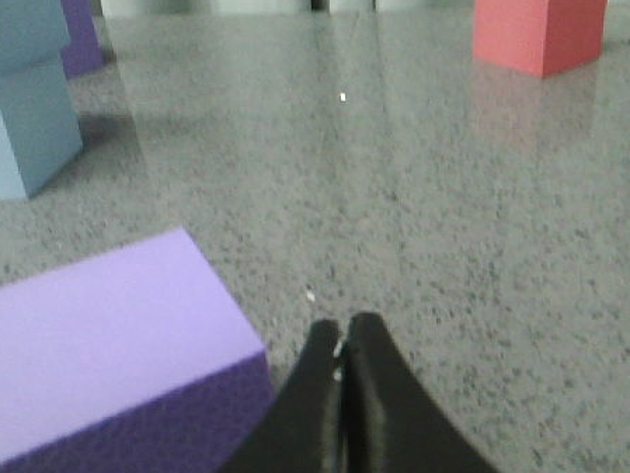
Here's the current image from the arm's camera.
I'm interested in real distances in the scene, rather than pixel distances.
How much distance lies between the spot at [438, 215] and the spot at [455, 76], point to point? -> 17.7 cm
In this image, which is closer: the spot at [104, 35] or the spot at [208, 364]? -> the spot at [208, 364]
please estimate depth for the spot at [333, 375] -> 9.5 cm
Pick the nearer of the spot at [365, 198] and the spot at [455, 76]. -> the spot at [365, 198]
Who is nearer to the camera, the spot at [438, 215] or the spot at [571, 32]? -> the spot at [438, 215]
